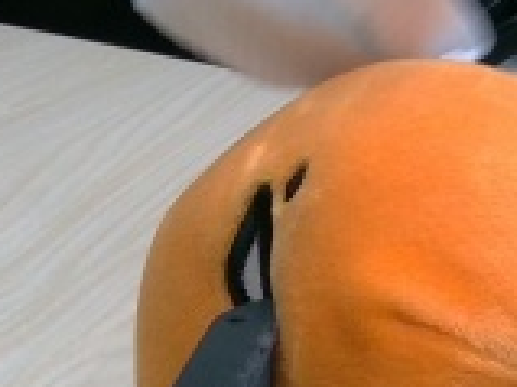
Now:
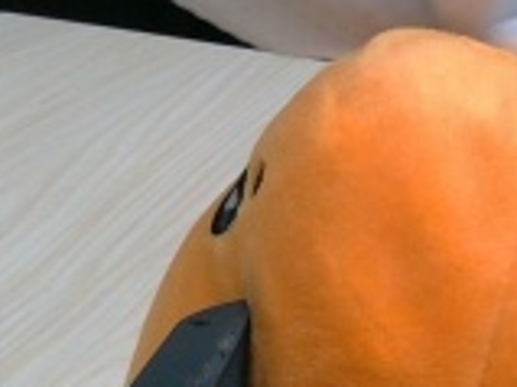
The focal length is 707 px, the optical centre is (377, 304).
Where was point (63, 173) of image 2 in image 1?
[37, 174]
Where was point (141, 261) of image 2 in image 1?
[121, 261]
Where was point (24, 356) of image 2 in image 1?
[0, 348]
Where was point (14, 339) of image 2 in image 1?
out of view
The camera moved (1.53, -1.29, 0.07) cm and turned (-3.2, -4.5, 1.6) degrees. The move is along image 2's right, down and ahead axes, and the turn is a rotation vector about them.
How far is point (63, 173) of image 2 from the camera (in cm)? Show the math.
Match in image 1: (37, 174)
Lens distortion: small
Corrected for the turn = (37, 174) rotated by (3.2, 4.5, -1.6) degrees = (96, 146)
Shift in x = 96 − 63 = 33 px
Pixels from centre = 96 − 377 = -281 px
Depth = (focal length × move right − pixels from centre × move ahead) / shift = (707 × 1.53 − (-281) × 0.07) / 33 = (1081.71 − (-19.67)) / 33 = 1101.38 / 33 = 33.4 cm
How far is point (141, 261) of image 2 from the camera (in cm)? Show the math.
Match in image 1: (121, 261)
Lens distortion: small
Corrected for the turn = (121, 261) rotated by (3.2, 4.5, -1.6) degrees = (180, 229)
Shift in x = 180 − 141 = 39 px
Pixels from centre = 180 − 377 = -197 px
Depth = (focal length × move right − pixels from centre × move ahead) / shift = (707 × 1.53 − (-197) × 0.07) / 39 = (1081.71 − (-13.79)) / 39 = 1095.5 / 39 = 28.1 cm
